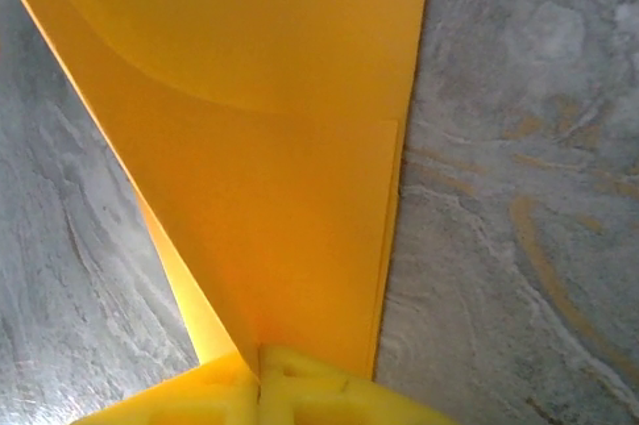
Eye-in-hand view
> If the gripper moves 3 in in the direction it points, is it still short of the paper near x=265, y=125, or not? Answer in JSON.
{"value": false}
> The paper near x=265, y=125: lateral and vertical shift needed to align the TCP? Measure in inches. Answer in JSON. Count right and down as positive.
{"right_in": 0.1, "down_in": -1.4}
